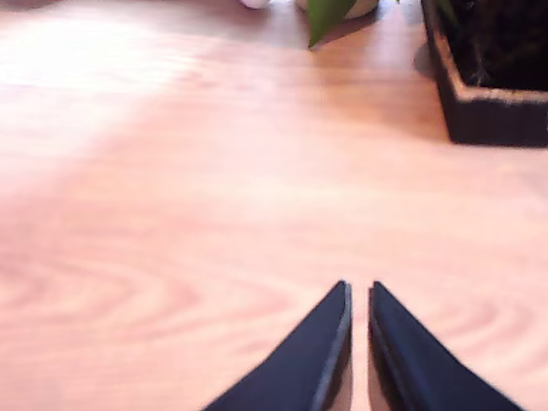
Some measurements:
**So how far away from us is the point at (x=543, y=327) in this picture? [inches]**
10.9 inches.

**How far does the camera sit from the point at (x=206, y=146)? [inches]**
13.9 inches.

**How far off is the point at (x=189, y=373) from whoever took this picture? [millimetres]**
271 millimetres.

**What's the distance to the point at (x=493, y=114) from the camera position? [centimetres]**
32.2 centimetres.

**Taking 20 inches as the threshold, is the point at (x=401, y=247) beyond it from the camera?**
Nope.

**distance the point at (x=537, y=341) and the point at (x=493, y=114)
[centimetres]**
11.6 centimetres.

